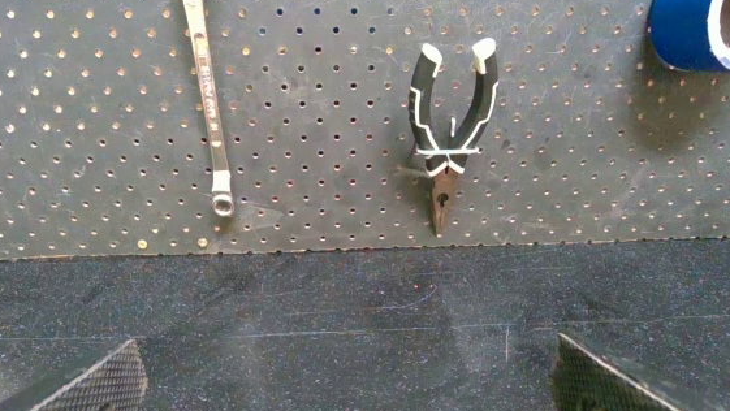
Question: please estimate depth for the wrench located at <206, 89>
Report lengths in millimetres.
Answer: 290 mm

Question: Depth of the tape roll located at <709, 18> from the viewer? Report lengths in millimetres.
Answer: 276 mm

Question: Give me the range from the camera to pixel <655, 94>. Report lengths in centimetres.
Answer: 34.4 cm

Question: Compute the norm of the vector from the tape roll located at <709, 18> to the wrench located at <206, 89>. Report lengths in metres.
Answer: 0.327 m

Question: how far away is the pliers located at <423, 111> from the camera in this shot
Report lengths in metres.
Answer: 0.289 m

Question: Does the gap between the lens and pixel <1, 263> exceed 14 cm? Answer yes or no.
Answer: yes

